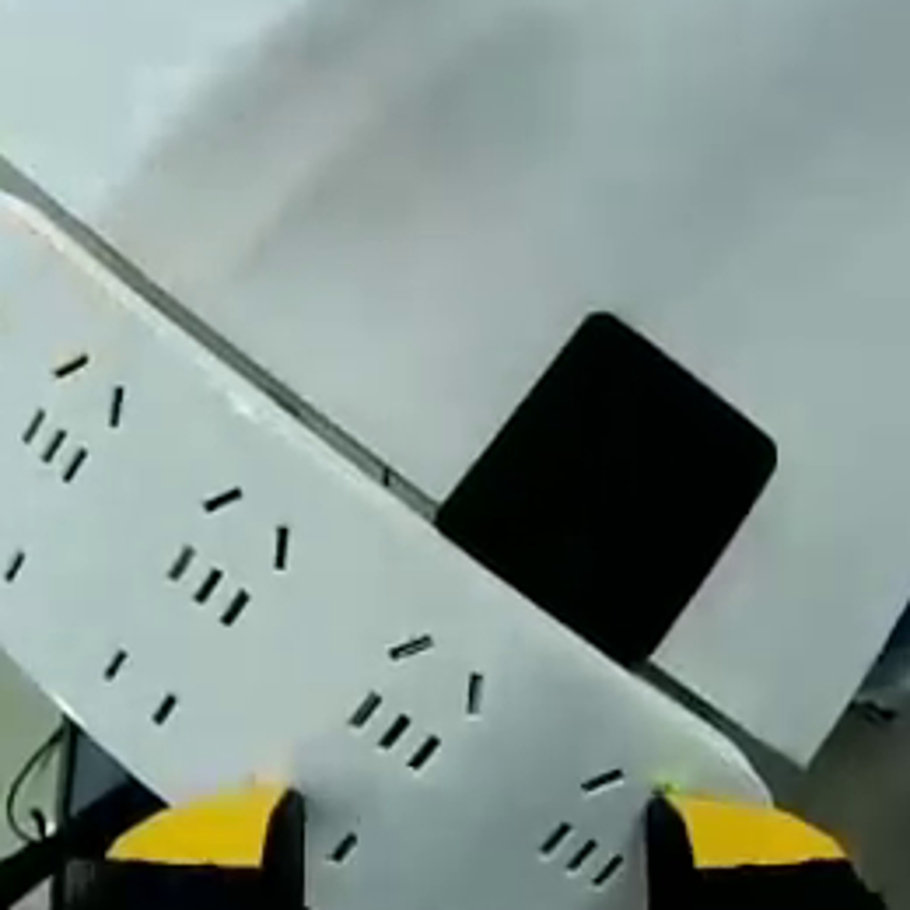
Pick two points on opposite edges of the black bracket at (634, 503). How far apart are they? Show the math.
True size: about 4.9 cm
Opposite edges: (513, 413), (712, 562)
Apparent size = sqrt((712 - 513)^2 + (562 - 413)^2) = 249 px
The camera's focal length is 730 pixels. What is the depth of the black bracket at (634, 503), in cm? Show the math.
Distance from the camera = focal length * true size / apparent size = 730 * 4.9 / 249 = 14.4 cm
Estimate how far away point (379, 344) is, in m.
0.143
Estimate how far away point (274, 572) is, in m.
0.123
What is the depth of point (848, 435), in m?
0.145
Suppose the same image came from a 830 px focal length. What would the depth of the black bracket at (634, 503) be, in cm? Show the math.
Distance from the camera = focal length * true size / apparent size = 830 * 4.9 / 249 = 16.3 cm
